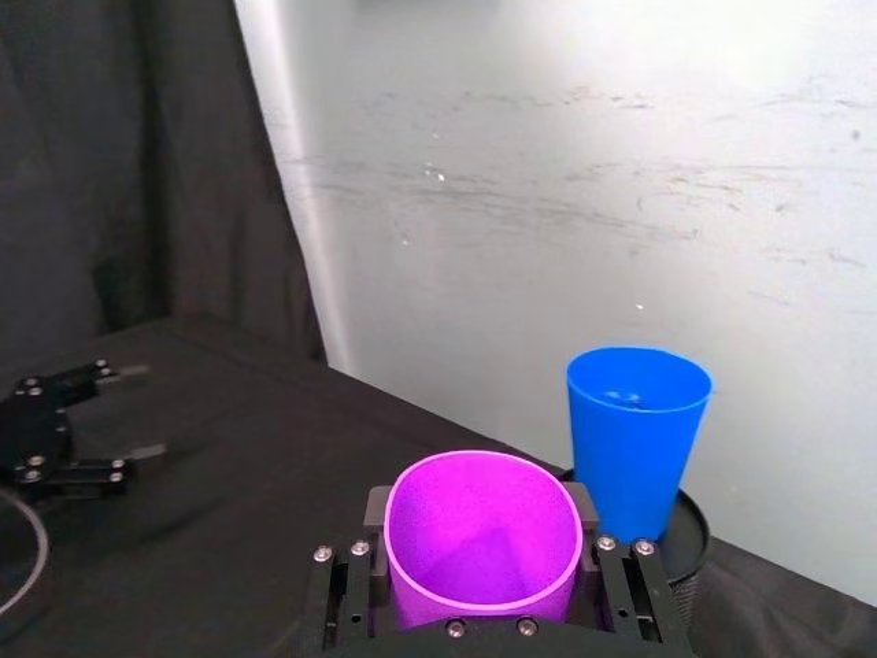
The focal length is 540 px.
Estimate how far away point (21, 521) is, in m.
0.423
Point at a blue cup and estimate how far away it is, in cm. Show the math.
Location: (620, 418)
Edges: (573, 444), (692, 444)
Span in the image = 692 - 573 = 119 px
Actual span: about 5.1 cm
Depth = focal length * actual span / span in the image = 540 * 5.1 / 119 = 23.1 cm
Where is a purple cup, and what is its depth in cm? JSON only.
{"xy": [483, 528], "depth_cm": 16.7}
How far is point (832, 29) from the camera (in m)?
0.475
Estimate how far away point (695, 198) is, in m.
0.594
